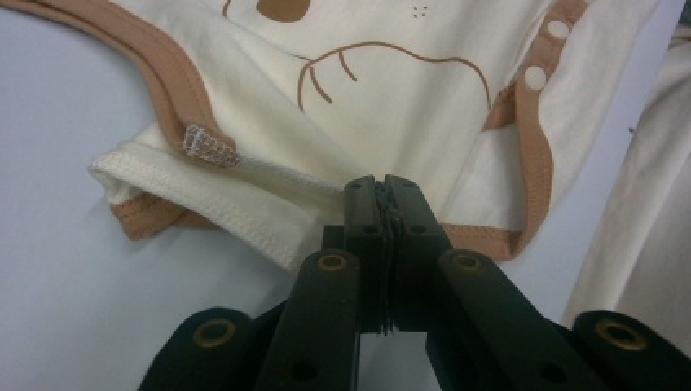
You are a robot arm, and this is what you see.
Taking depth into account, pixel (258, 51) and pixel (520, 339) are 11.6 centimetres apart.
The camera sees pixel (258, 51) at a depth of 12.4 centimetres.
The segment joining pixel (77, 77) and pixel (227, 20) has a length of 5.9 centimetres.
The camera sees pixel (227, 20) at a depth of 12.7 centimetres.
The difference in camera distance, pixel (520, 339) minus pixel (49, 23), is -8.6 centimetres.
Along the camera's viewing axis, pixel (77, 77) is 12.9 centimetres out.
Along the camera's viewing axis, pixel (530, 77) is 13.1 centimetres out.
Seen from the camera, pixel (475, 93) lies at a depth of 12.8 centimetres.
